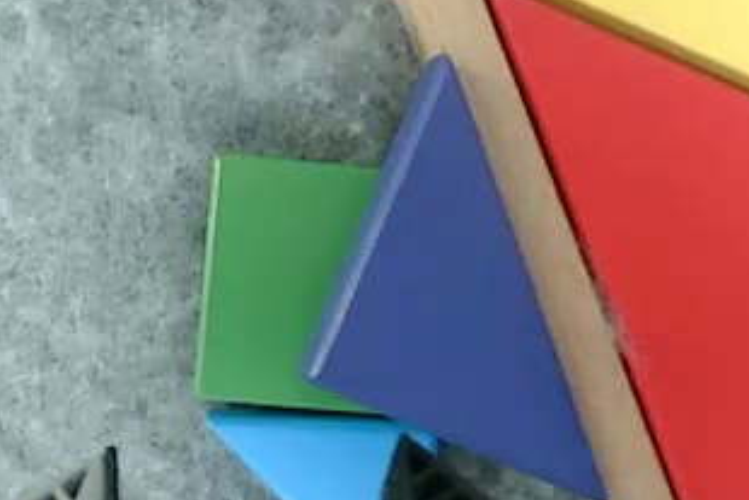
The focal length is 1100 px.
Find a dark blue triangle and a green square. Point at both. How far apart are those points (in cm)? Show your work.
Dark blue triangle: pixel (433, 339), depth ≈ 14.6 cm
Green square: pixel (283, 223), depth ≈ 15.3 cm
Difference across the image ≈ 2.5 cm
Depth difference = 15.3 - 14.6 = 0.7 cm
Distance = √(difference across the image² + depth difference²) = √(2.5² + 0.7²) = 2.6 cm
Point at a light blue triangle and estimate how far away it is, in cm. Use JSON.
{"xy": [322, 464], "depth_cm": 15.5}
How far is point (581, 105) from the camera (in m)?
0.15
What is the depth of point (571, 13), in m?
0.15
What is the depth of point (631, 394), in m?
0.15
